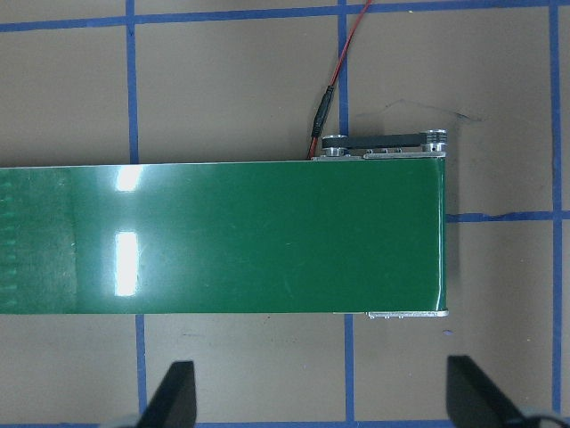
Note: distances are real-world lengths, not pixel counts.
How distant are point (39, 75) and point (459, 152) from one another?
484mm

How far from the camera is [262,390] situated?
47.8cm

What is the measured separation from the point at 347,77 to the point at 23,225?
373 mm

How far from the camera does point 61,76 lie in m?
0.47

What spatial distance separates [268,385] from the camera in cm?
47.7

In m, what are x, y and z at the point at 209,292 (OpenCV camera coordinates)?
(-0.079, 0.078, 0.411)

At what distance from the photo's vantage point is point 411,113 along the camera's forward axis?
460 mm

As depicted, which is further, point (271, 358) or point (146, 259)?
point (271, 358)

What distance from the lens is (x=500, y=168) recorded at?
0.46 meters

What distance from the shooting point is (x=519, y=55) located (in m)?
0.45

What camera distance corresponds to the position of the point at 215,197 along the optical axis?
0.41 metres

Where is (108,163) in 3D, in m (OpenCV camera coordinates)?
(-0.207, -0.057, 0.472)

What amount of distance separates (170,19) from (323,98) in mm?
195

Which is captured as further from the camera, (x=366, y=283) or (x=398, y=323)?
(x=398, y=323)

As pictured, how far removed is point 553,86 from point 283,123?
0.30 metres

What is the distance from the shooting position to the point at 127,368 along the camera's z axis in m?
0.48

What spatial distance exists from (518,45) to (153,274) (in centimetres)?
46.2

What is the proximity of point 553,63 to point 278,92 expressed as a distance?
0.31 metres

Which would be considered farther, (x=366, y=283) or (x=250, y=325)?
(x=250, y=325)

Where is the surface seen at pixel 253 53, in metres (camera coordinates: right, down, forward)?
(-0.039, -0.180, 0.462)

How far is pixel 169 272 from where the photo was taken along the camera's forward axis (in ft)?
1.35
